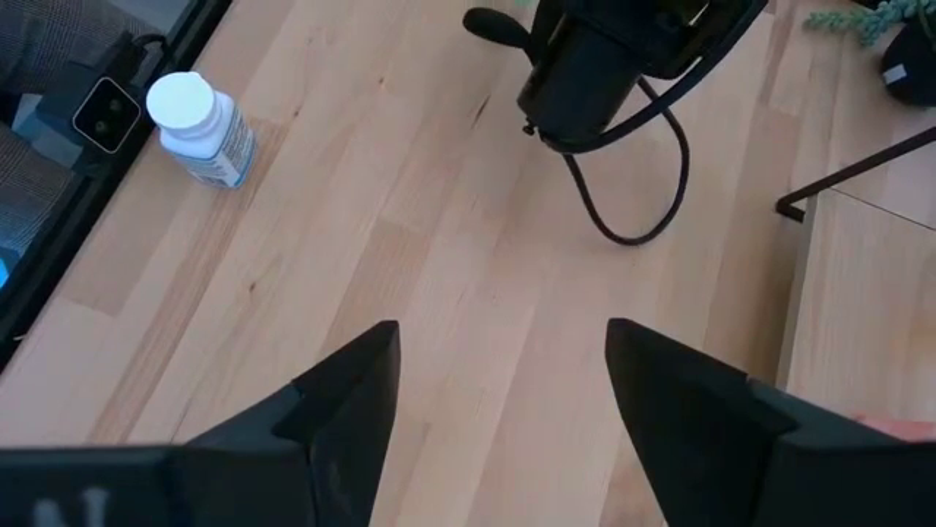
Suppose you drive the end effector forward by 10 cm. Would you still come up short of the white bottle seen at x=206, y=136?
Yes.
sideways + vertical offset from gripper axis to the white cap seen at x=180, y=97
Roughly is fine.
Left 19 cm, up 5 cm.
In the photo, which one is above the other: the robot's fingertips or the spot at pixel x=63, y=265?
The spot at pixel x=63, y=265.
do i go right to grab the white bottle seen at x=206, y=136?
No.
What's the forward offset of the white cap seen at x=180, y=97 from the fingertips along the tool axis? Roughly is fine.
Around 22 cm.
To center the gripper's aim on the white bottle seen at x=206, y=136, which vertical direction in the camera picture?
Up.
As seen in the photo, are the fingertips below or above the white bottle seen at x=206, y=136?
Below.
